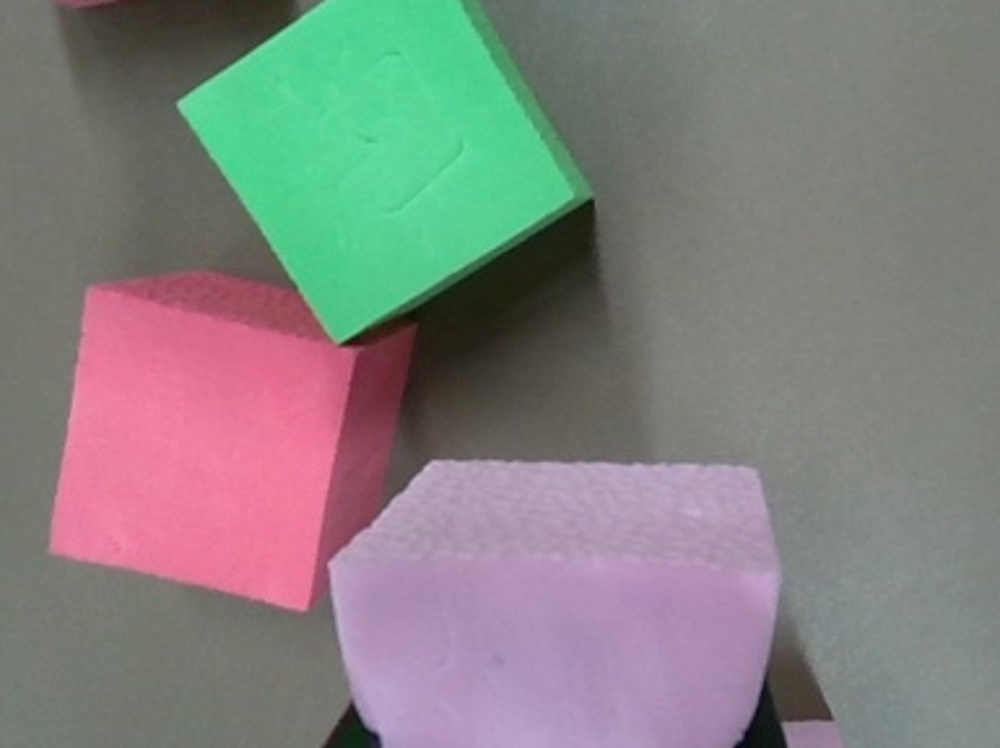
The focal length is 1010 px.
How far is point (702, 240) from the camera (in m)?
0.269
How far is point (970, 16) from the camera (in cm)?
25.9
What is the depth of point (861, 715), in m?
0.291
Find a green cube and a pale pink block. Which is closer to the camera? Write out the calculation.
Green cube: at (380, 133), depth ≈ 20.6 cm
Pale pink block: at (554, 627), depth ≈ 13.1 cm
Depths: 13.1 < 20.6
Closer to the camera: pale pink block
